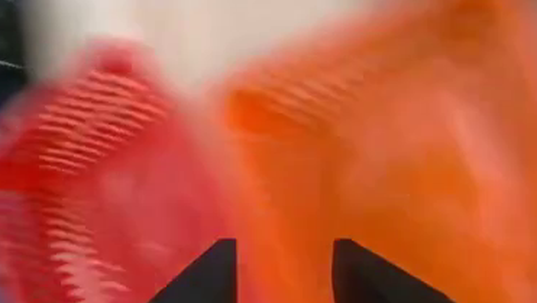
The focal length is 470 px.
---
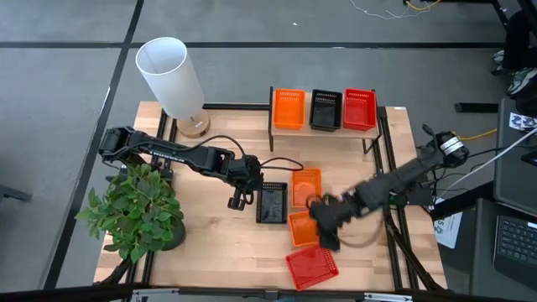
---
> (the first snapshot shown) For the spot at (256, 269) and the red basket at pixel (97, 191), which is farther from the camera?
red basket at pixel (97, 191)
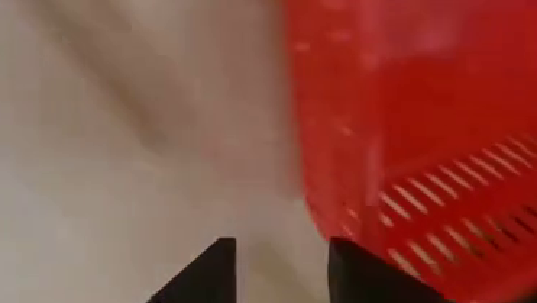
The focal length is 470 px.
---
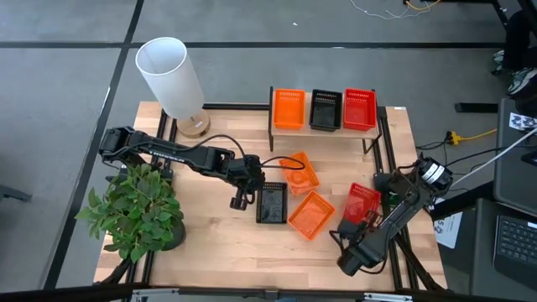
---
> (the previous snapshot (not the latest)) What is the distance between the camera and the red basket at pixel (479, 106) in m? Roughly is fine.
0.17
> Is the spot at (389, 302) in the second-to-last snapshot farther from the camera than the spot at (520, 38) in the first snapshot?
No
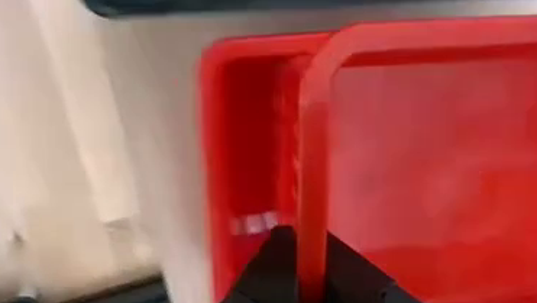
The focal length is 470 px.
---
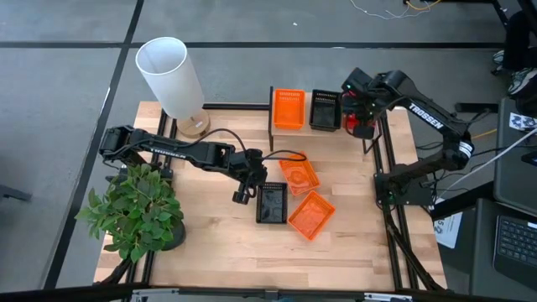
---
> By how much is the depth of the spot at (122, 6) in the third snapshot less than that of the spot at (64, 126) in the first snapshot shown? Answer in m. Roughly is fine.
0.12
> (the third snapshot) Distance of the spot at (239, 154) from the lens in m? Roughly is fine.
0.15
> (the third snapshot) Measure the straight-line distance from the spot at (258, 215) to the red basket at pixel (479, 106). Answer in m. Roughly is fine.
0.09
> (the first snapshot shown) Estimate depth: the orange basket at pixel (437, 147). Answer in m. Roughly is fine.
0.21
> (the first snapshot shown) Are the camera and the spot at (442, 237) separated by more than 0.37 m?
No
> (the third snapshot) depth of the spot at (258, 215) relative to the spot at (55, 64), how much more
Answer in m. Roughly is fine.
0.04
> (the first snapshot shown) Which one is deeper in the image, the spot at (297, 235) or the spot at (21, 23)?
spot at (21, 23)
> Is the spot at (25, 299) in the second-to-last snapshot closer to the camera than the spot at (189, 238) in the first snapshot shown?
No
